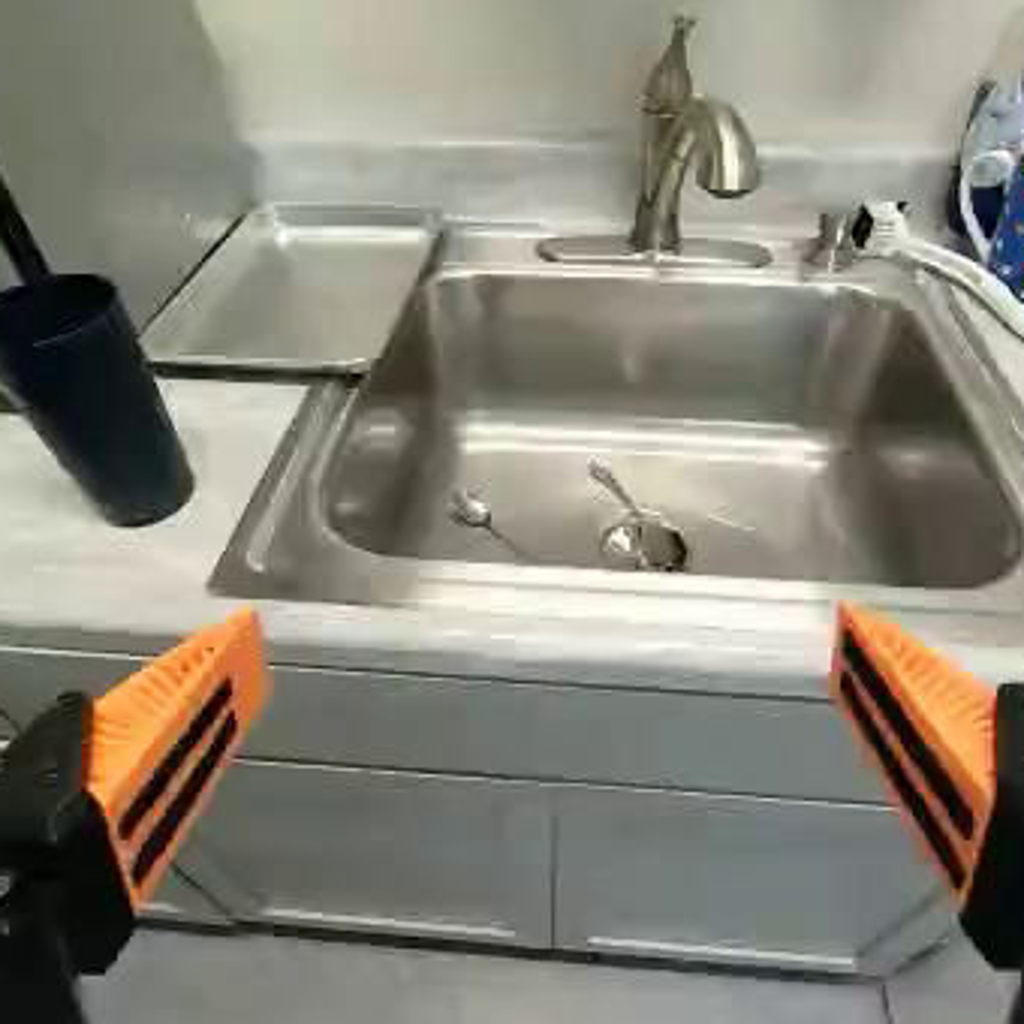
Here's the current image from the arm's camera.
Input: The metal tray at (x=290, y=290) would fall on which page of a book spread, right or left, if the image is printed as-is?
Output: Left
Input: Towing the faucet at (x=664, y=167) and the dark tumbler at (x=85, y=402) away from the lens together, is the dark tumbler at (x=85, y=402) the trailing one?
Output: Yes
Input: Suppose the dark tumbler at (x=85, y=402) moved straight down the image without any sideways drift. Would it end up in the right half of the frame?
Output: No
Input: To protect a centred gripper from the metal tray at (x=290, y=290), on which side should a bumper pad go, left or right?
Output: Left
